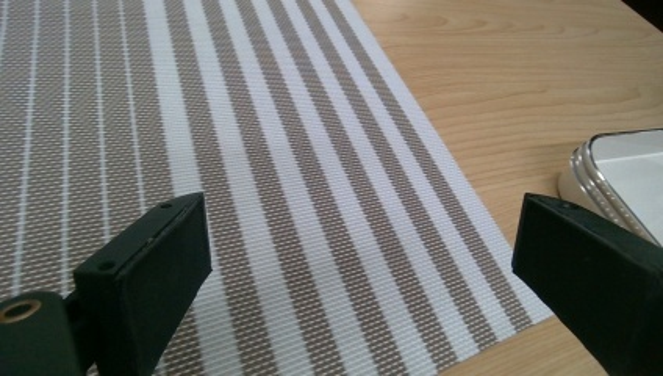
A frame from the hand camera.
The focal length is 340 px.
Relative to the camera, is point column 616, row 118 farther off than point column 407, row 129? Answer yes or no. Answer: Yes.
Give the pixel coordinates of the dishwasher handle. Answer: There isn't a dishwasher handle in this view.
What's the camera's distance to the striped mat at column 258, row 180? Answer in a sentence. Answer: The distance from the camera to the striped mat at column 258, row 180 comes out to 15.5 centimetres.
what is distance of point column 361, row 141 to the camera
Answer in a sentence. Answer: Relative to the camera, point column 361, row 141 sits at a depth of 18.6 centimetres.
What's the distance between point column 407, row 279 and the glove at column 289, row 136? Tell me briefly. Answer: This photo doesn't show any glove.
